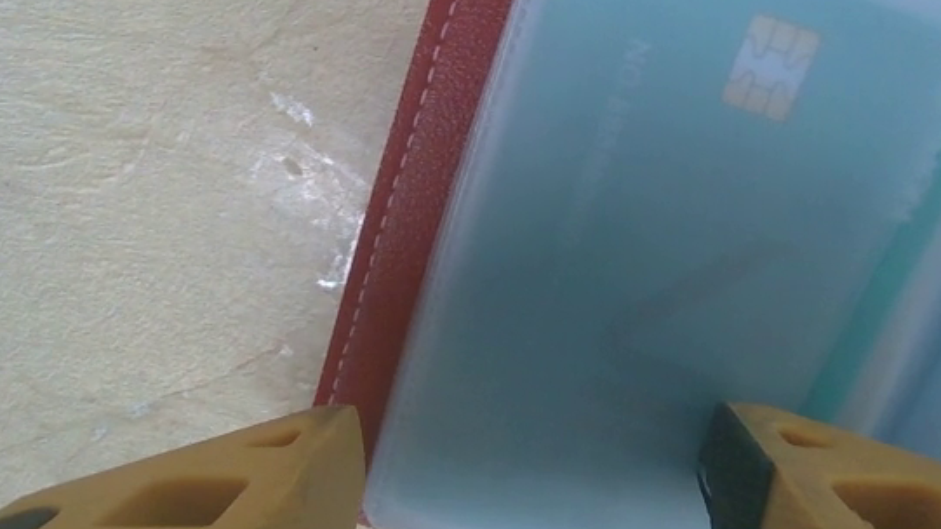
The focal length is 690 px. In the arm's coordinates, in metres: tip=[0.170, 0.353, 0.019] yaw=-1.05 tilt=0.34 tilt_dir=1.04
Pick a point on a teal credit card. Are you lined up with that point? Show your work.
Teal credit card: pixel (731, 211)
Where the gripper would land: (541, 433)
Error right in the image ≈ 0.024 m
Error up in the image ≈ 0.032 m
Image right, in the arm's axes = (cos(yaw), sin(yaw)) = (cos(-1.05), sin(-1.05)) = (0.498, -0.867)
Image up, in the arm's axes = (-sin(yaw), cos(yaw)) = (0.867, 0.498)
Move = error right * image right + error up * image up = 0.024 * (0.498, -0.867) + 0.032 * (0.867, 0.498) = (0.040, -0.005) m
Target = tip + move = (0.170, 0.353) + (0.040, -0.005) = (0.210, 0.348) m
Length of the move = sqrt(0.040^2 + (-0.005)^2) = 0.040 m
Lined up (within 0.02 m)? 0.040 >= 0.02, so no
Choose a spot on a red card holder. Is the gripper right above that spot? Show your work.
Red card holder: pixel (439, 107)
Where the gripper would land: (541, 433)
Error right in the image ≈ -0.015 m
Error up in the image ≈ 0.044 m
Image right, in the arm's axes = (cos(yaw), sin(yaw)) = (cos(-1.05), sin(-1.05)) = (0.498, -0.867)
Image up, in the arm's axes = (-sin(yaw), cos(yaw)) = (0.867, 0.498)
Move = error right * image right + error up * image up = -0.015 * (0.498, -0.867) + 0.044 * (0.867, 0.498) = (0.031, 0.035) m
Target = tip + move = (0.170, 0.353) + (0.031, 0.035) = (0.201, 0.388) m
Length of the move = sqrt(0.031^2 + 0.035^2) = 0.047 m
Lined up (within 0.02 m)? 0.047 >= 0.02, so no
